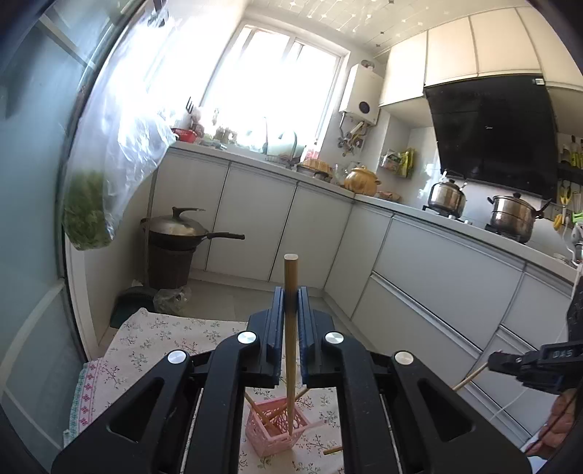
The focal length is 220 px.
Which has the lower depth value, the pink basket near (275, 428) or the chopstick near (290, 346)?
The chopstick.
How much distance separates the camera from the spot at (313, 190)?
133 centimeters.
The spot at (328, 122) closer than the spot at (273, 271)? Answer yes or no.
No.
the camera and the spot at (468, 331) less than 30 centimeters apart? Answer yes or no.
No.
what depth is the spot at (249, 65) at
155 centimeters.
